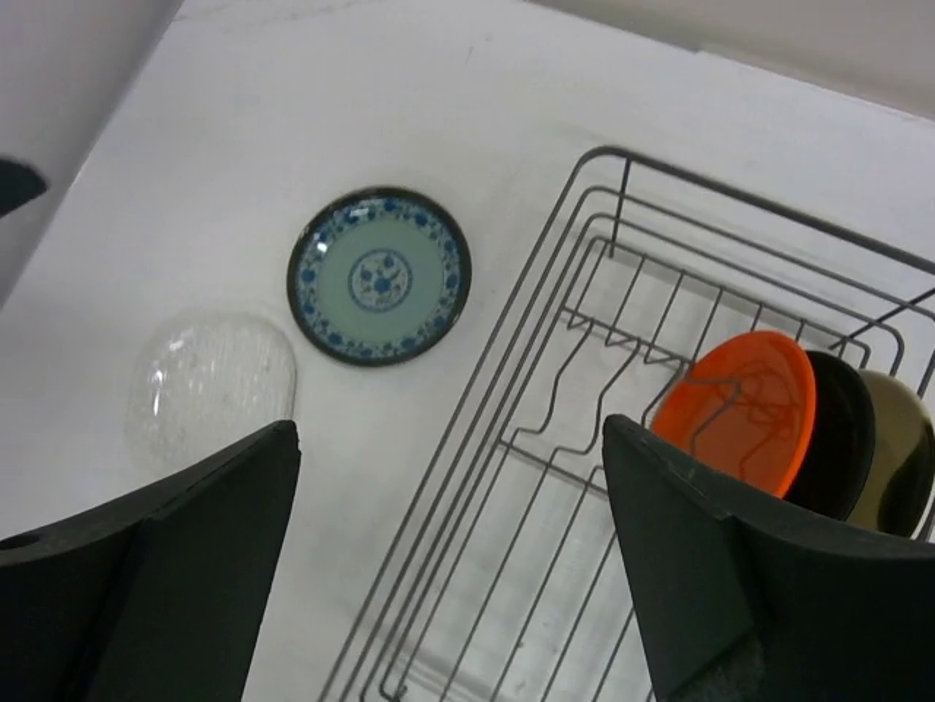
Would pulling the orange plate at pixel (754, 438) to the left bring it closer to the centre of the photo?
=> yes
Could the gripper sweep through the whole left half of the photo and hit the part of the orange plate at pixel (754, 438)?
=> no
